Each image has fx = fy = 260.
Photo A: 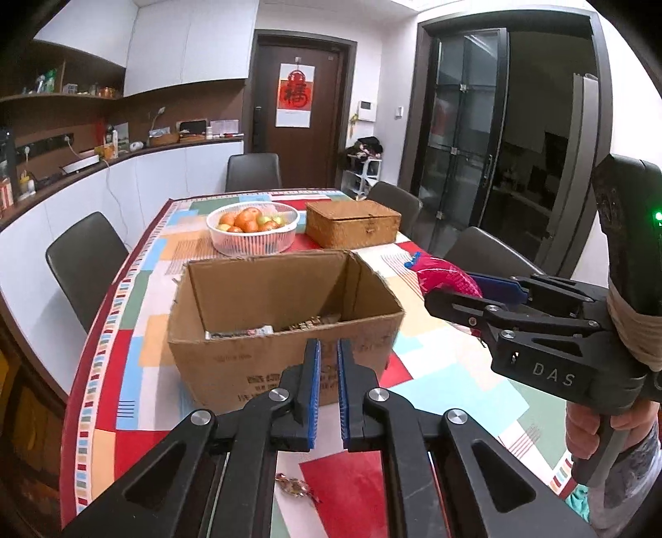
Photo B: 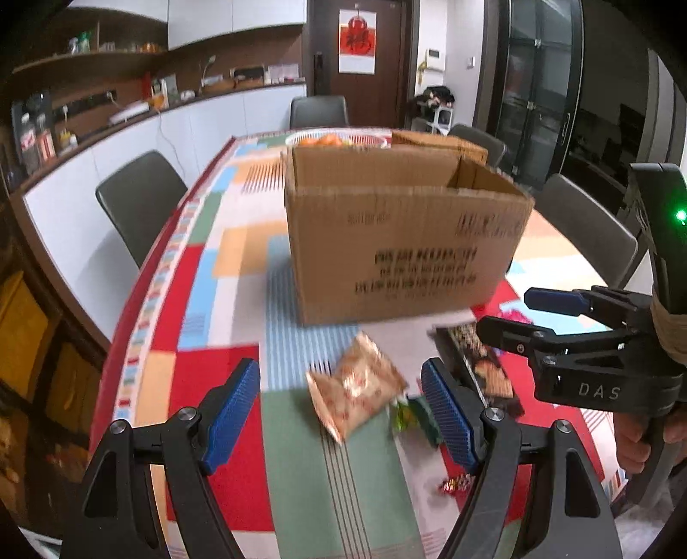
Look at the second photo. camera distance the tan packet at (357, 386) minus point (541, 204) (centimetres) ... -38.8
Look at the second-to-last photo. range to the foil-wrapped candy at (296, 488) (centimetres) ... 21.0
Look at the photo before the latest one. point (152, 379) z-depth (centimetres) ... 29.4
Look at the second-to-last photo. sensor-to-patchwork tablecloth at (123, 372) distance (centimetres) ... 28.7
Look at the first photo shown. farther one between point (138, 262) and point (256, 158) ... point (256, 158)
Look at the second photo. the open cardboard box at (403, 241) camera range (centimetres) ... 20.9
